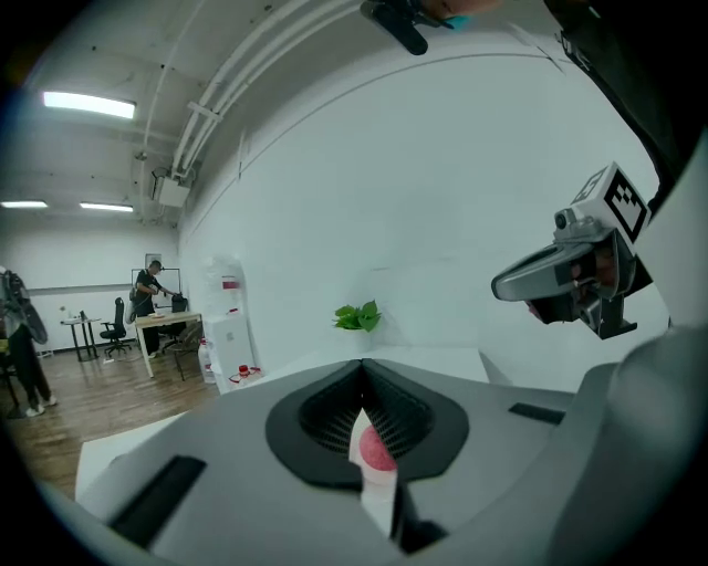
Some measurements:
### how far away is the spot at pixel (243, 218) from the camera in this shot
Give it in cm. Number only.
106.6

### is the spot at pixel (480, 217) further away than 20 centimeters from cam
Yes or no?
yes

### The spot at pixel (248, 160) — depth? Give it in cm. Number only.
106.3

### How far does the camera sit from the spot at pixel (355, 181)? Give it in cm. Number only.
67.8

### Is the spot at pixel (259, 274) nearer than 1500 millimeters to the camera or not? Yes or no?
yes

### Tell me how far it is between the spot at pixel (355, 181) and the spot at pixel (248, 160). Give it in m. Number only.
1.123

